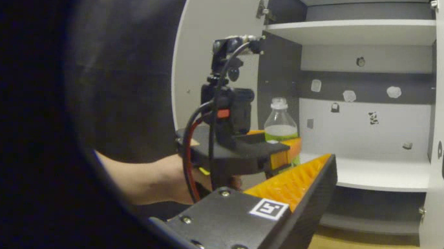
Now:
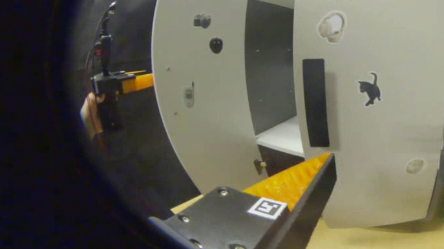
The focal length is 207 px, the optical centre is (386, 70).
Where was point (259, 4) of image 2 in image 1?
[272, 37]
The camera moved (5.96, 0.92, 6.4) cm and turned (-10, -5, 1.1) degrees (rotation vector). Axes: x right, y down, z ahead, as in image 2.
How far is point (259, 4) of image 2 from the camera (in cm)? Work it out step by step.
Match in image 1: (272, 37)
Lens distortion: too large to triangulate
Depth ≈ 47.3 cm
